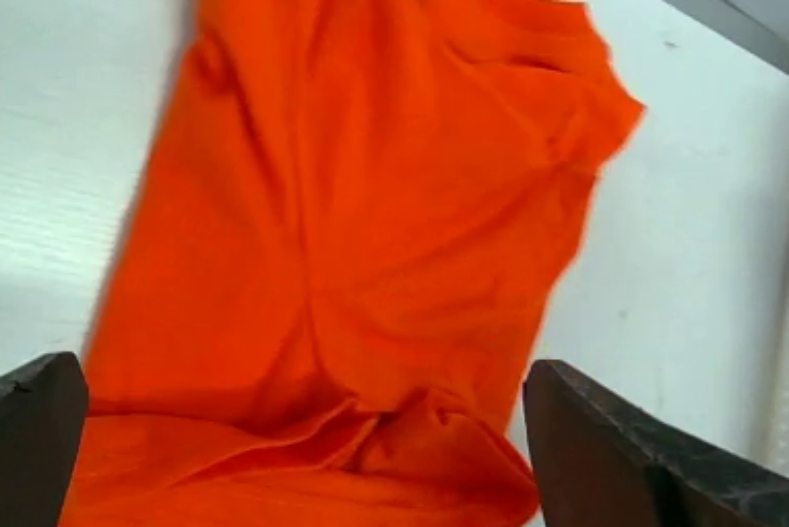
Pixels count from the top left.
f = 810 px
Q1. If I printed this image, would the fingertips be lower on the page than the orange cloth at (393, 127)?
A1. Yes.

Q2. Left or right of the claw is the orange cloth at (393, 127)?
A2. Right.

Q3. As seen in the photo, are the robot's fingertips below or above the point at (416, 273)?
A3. Below.

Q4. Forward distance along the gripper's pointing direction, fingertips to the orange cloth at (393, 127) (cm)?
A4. About 19.2 cm.

